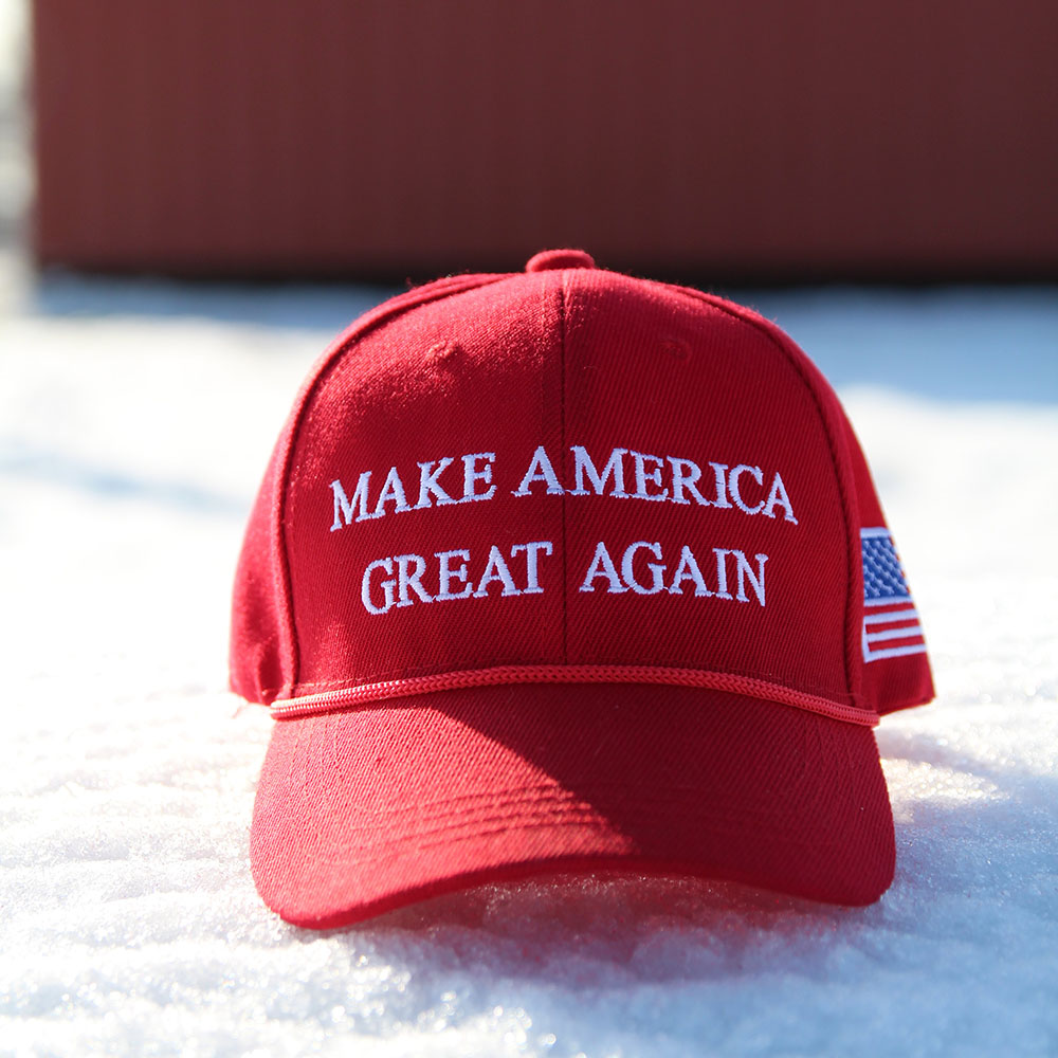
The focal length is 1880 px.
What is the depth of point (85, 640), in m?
0.68
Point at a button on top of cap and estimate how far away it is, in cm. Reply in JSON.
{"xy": [559, 260], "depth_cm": 55.5}
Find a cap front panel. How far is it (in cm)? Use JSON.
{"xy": [697, 494], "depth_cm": 48.6}
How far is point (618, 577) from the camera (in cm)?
47.5
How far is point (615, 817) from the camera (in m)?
0.44
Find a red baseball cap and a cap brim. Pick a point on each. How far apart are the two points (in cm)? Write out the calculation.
Red baseball cap: pixel (569, 604), depth ~ 47.2 cm
Cap brim: pixel (563, 795), depth ~ 44.3 cm
Gap in the image plane ~ 4.4 cm
Depth gap = 47.2 - 44.3 = 2.9 cm
Distance = sqrt(gap in the image plane**2 + depth gap**2) = sqrt(4.4**2 + 2.9**2) = 5.3 cm
